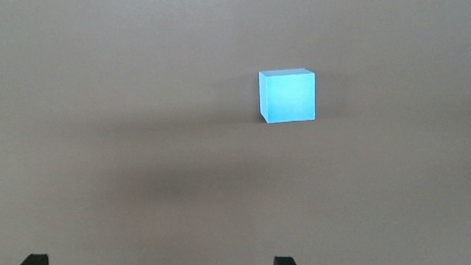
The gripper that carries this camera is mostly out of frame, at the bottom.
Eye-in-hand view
alignment offset from the gripper's centerline to the blue block = right 14.0 cm; up 6.5 cm
the blue block offset from the gripper tips along pointing direction = 32.7 cm
